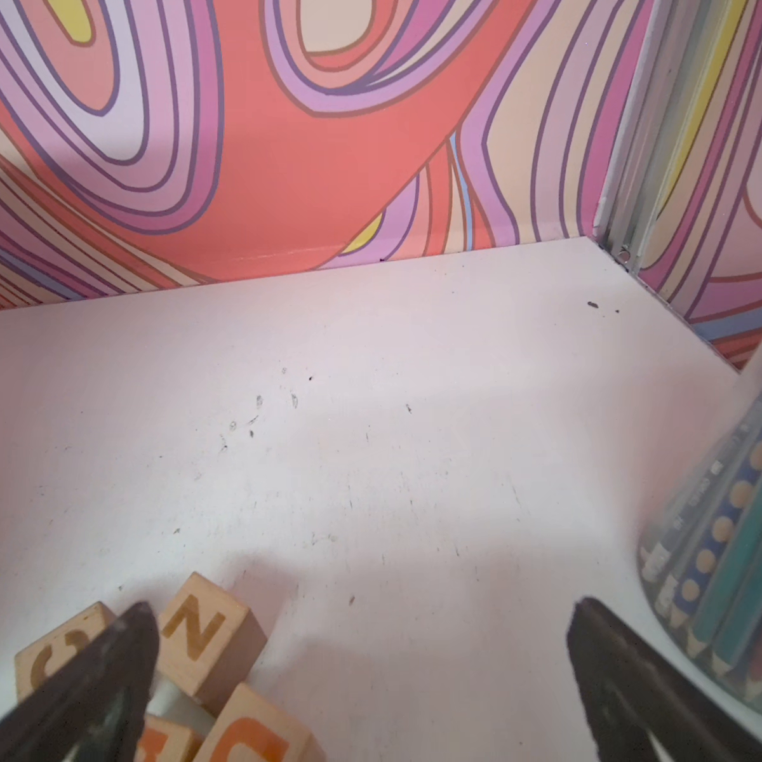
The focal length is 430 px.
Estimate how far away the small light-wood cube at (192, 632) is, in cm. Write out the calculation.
Real size ~ 3.9 cm
Edges: (163, 611), (247, 673)
Size in pixels = sqrt((247 - 163)**2 + (673 - 611)**2) = 104 px
Depth = focal length * real size / size in pixels = 430 * 3.9 / 104 = 16.1 cm
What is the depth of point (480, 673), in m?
0.165
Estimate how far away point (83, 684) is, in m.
0.071
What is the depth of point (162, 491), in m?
0.238
